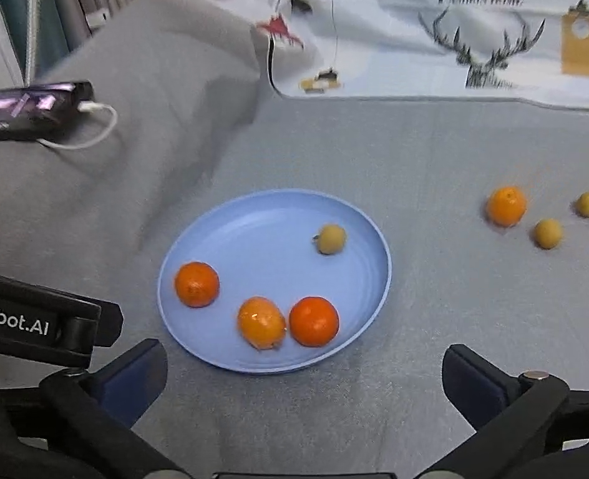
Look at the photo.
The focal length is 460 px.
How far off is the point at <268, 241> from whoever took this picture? approx. 43.3 cm
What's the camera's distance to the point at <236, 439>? approx. 31.1 cm
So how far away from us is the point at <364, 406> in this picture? approx. 31.7 cm
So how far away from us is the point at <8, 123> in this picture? approx. 35.5 cm
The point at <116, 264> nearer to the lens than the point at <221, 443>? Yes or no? no
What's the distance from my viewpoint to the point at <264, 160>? approx. 53.4 cm
